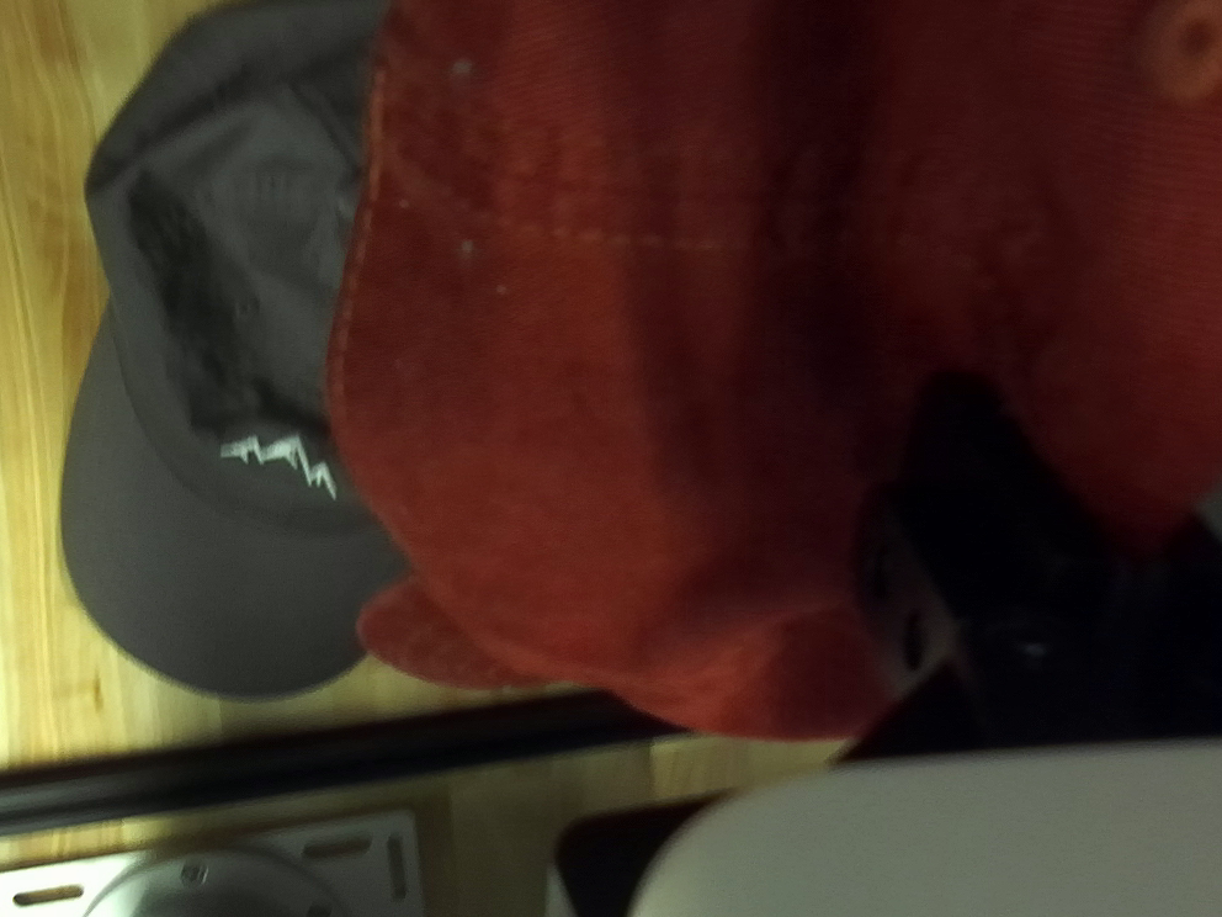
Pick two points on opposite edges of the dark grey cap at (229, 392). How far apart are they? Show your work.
Actual span ≈ 25.8 cm
Endpoints: (219, 9), (237, 695)
Apparent span = √((237 − 219)² + (695 − 9)²) = 686 px
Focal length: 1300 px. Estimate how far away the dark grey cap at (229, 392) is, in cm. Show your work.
Distance = focal length × actual span / apparent span = 1300 × 25.8 / 686 = 48.9 cm
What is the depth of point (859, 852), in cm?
7.2
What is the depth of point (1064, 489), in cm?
12.4
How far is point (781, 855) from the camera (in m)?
0.072
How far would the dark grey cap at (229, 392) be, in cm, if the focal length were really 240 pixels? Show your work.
Distance = focal length × actual span / apparent span = 240 × 25.8 / 686 = 9.0 cm
